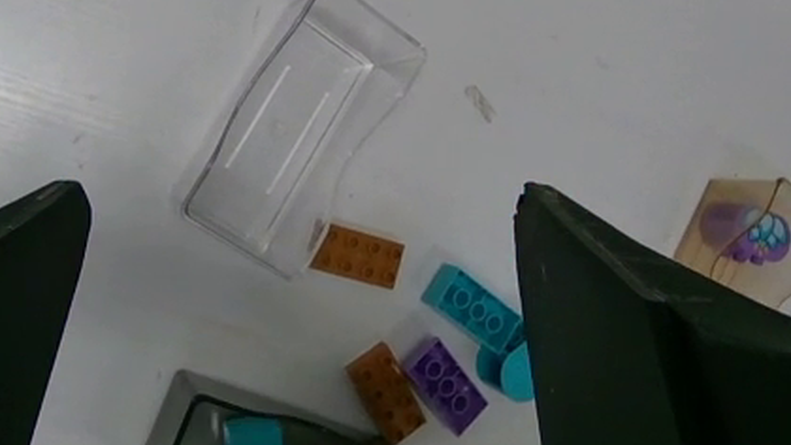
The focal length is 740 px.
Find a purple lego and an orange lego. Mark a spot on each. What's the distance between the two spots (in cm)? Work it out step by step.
Purple lego: at (439, 379), depth ~ 49.3 cm
Orange lego: at (377, 376), depth ~ 48.9 cm
Offset in the image plane ~ 4.2 cm
Depth offset = 49.3 - 48.9 = 0.4 cm
Straight-line distance = sqrt(offset in the image plane**2 + depth offset**2) = sqrt(4.2**2 + 0.4**2) = 4.2 cm
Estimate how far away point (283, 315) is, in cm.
47.7
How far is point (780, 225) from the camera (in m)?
0.588
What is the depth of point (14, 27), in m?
0.425
